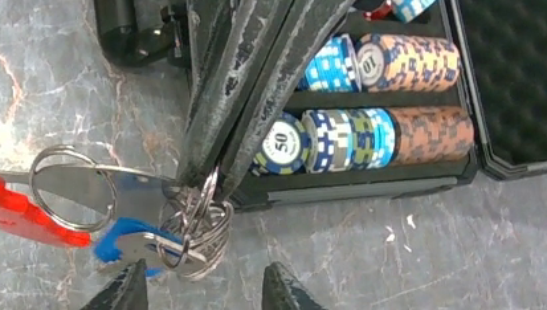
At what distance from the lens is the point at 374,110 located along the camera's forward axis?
0.38 m

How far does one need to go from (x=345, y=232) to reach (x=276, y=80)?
0.32m

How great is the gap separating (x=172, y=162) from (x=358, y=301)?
169 millimetres

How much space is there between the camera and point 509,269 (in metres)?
0.50

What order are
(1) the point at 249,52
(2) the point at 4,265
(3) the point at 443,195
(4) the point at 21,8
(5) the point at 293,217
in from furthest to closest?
(3) the point at 443,195 → (5) the point at 293,217 → (4) the point at 21,8 → (2) the point at 4,265 → (1) the point at 249,52

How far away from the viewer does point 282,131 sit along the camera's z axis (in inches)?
14.11

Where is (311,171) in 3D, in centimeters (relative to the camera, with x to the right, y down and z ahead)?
(2.3, 1.1, 36.2)

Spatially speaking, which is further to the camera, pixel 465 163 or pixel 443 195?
pixel 443 195

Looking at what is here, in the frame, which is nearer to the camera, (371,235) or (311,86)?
(311,86)

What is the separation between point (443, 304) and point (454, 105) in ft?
0.50

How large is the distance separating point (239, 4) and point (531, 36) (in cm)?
40.4

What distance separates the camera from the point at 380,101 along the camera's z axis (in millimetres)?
397

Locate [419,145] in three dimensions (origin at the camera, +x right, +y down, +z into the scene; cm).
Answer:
(9.4, -0.6, 38.9)

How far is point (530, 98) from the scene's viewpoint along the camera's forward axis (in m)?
0.46

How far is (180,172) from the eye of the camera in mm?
128

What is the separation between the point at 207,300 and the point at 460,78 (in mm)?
246

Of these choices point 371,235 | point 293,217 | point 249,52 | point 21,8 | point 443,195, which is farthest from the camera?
point 443,195

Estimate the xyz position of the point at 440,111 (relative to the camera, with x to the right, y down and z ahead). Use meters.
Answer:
(0.111, -0.028, 0.406)

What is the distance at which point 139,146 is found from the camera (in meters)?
0.37

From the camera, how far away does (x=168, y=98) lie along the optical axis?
385mm

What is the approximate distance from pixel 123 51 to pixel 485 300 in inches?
13.51

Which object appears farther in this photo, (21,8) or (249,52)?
(21,8)

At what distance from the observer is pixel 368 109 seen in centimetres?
38.0
